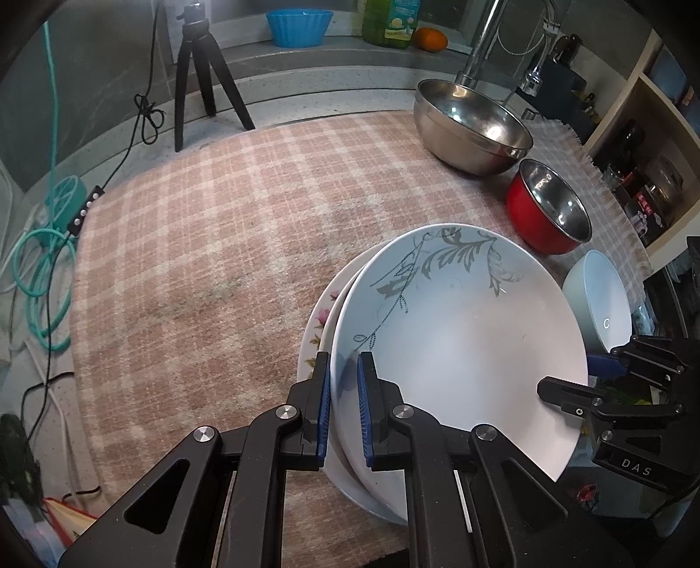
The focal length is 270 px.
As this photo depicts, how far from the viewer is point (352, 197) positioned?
0.226 m

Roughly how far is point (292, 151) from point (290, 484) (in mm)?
291

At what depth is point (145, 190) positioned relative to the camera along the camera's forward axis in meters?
0.212

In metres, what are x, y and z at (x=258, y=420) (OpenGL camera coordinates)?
(-0.026, -0.040, -0.072)

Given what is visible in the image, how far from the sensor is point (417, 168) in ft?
0.842

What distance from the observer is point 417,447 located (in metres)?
0.063

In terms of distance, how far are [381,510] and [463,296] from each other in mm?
139

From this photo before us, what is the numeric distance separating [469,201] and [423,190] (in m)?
0.052

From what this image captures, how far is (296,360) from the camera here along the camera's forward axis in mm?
166

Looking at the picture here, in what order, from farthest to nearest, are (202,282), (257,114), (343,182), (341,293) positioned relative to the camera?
(257,114)
(343,182)
(202,282)
(341,293)

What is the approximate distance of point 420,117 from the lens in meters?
0.234

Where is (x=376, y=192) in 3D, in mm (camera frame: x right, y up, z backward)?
(29, 89, -233)

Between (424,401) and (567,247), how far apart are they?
0.693ft

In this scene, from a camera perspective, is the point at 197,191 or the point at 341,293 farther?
the point at 197,191

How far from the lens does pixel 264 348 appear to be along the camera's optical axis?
0.168m

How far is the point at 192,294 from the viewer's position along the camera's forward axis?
0.176m

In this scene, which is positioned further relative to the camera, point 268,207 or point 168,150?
point 168,150

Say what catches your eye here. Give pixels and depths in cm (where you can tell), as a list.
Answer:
- floral plate (317, 323)
- table (210, 245): 19.4 cm
